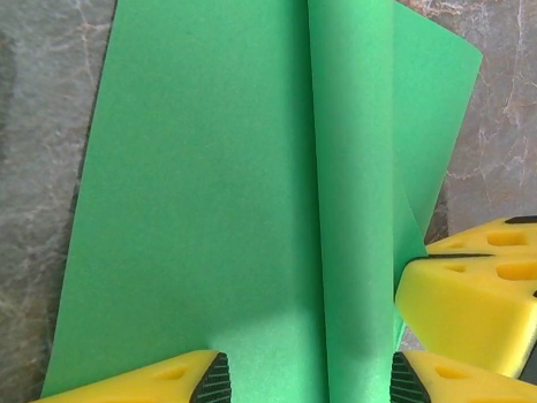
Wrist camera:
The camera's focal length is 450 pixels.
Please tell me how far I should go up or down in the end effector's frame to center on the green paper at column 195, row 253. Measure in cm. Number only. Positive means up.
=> 2.6
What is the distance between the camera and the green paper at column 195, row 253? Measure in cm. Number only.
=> 8.6
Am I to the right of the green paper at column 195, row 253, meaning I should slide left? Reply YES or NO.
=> YES.
